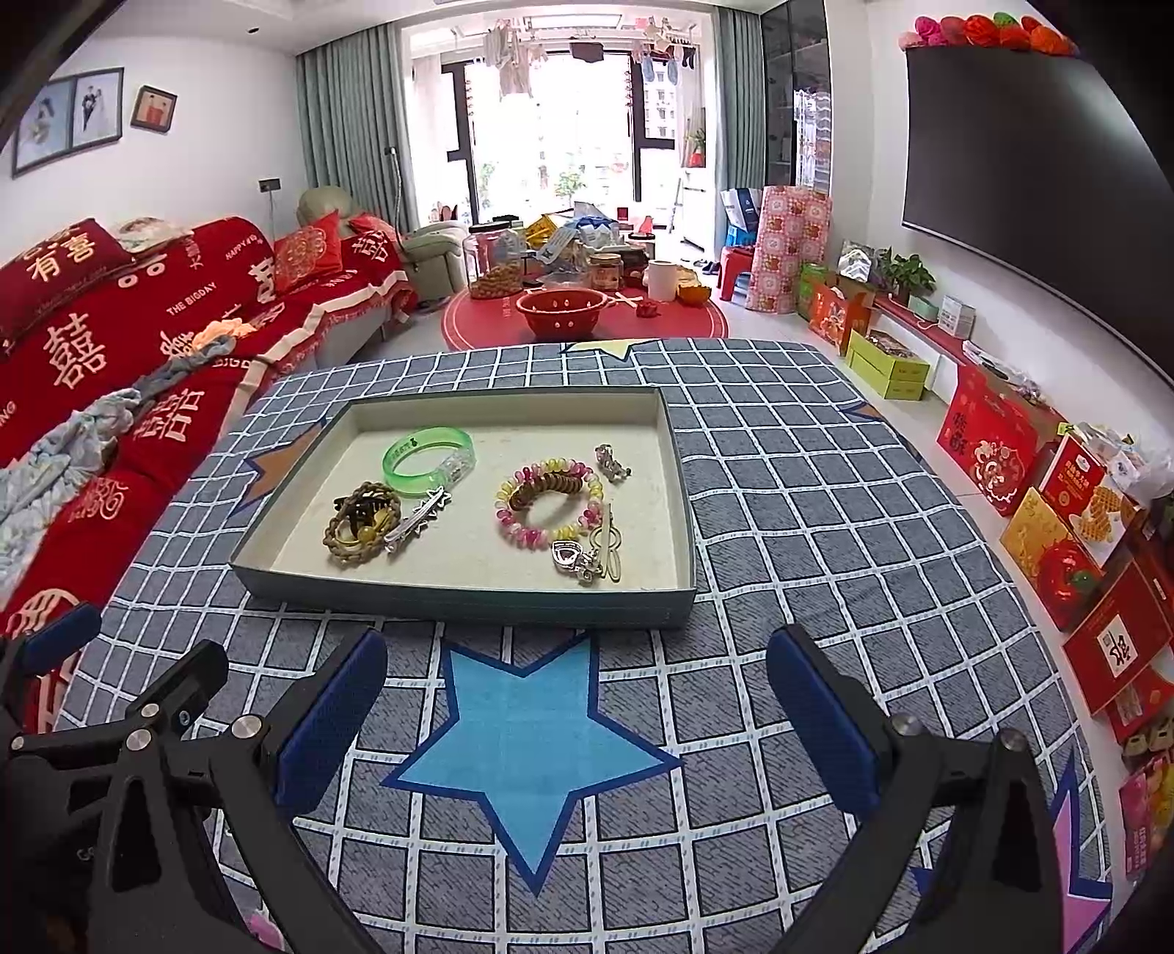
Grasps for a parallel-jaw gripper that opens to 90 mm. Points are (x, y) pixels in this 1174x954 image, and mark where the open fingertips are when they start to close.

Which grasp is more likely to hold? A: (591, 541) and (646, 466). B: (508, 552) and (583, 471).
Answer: B

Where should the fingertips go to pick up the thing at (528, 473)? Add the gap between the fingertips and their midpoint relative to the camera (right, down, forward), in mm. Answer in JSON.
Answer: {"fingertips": [[487, 523], [621, 509]], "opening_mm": 88, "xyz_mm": [-13, 10, 292]}

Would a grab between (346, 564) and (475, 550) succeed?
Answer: No

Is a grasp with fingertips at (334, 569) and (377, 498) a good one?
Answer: Yes

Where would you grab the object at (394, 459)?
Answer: [[378, 476], [485, 465]]

